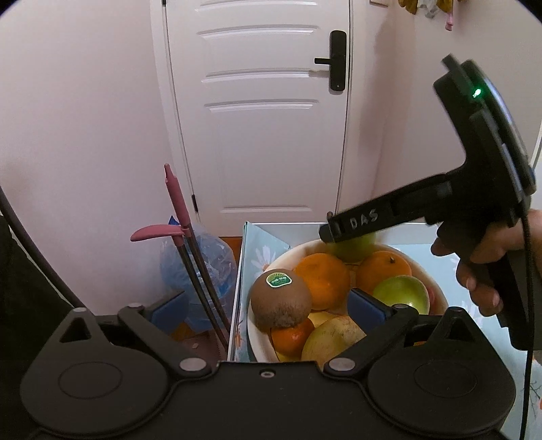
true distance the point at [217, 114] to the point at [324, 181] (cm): 62.0
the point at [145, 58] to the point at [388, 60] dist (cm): 103.3
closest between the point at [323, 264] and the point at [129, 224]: point at [323, 264]
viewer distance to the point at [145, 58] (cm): 75.5
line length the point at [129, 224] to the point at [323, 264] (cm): 79.3
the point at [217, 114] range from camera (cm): 103.7
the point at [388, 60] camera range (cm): 82.4
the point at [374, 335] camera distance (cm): 7.4
